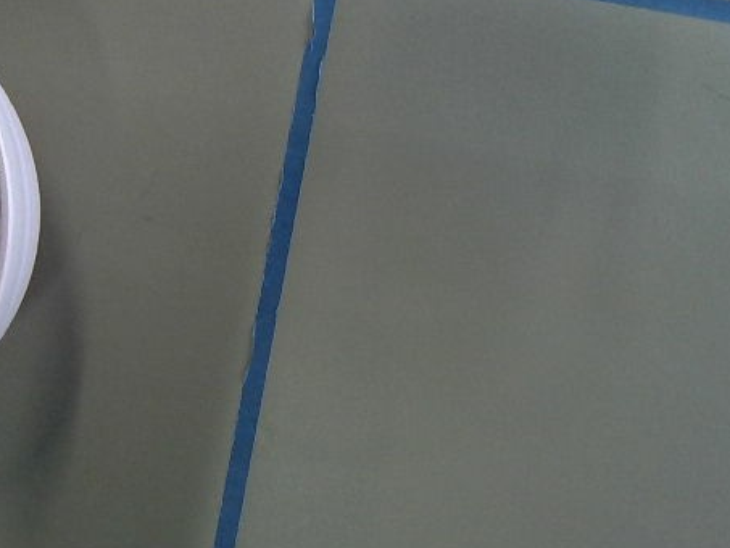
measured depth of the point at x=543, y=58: 33.8 centimeters
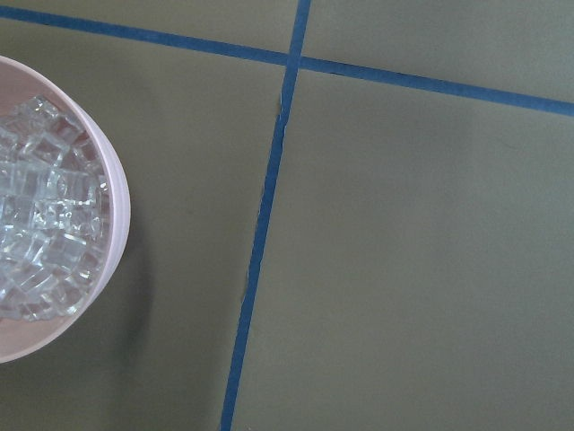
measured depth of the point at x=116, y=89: 34.9 centimeters
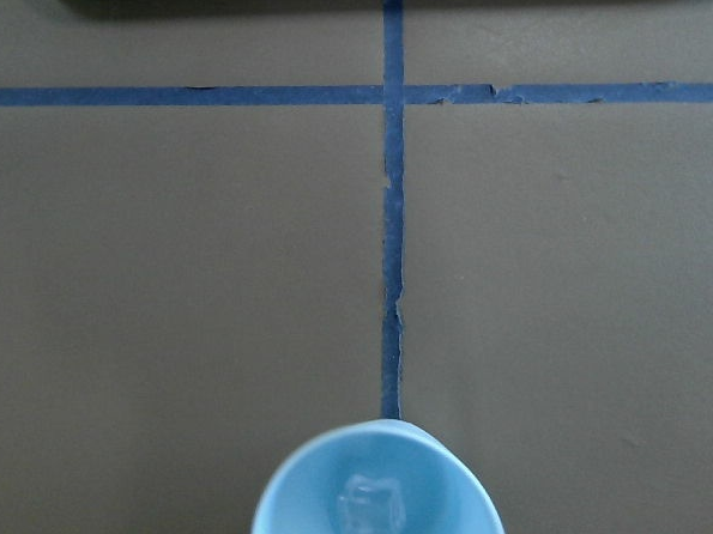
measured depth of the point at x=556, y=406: 25.2 centimeters
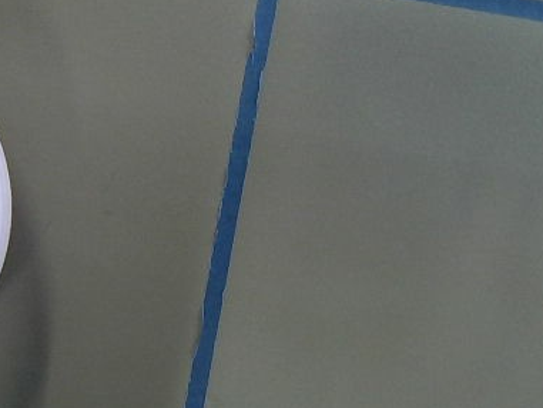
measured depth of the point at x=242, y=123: 34.4 centimeters
